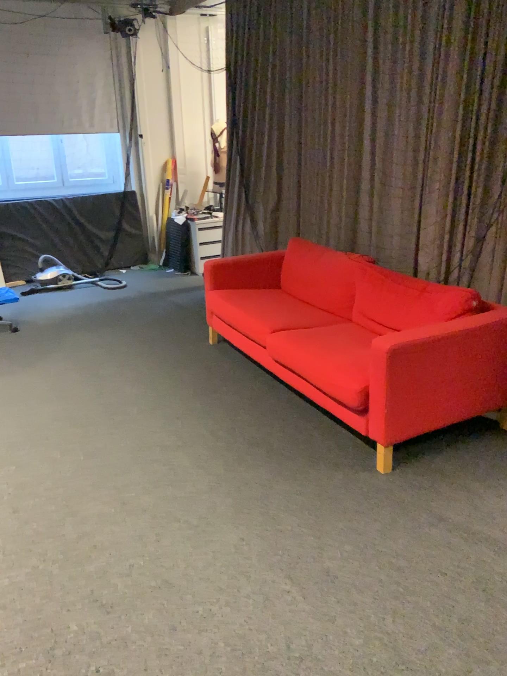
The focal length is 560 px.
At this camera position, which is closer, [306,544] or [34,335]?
[306,544]

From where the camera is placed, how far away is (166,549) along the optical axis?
7.04 feet

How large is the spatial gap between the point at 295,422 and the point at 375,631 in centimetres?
137

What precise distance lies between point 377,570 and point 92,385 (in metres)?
2.21

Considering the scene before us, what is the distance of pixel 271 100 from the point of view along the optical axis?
4754mm

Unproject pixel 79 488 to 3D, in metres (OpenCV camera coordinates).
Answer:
(-0.78, 0.71, 2.53)

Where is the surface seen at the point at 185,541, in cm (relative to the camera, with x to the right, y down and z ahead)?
(-26, 82, 218)

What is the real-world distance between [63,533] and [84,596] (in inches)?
14.8

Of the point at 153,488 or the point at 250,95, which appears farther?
the point at 250,95

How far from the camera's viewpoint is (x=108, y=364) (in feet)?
12.8

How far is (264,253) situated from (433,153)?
1493 millimetres

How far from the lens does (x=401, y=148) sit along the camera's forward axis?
141 inches

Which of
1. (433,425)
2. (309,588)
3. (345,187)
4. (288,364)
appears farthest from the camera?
(345,187)

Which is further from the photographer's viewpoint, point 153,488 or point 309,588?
point 153,488

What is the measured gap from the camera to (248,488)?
250cm

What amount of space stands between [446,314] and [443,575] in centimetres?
127

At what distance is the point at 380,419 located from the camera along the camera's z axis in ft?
8.14

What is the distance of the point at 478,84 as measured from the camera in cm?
295

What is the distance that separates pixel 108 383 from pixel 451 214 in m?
2.33

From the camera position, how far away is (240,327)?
12.0ft

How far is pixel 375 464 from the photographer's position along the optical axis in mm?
2561

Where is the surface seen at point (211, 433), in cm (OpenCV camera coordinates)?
(-22, 54, 298)

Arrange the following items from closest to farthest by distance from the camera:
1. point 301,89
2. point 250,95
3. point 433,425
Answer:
point 433,425, point 301,89, point 250,95
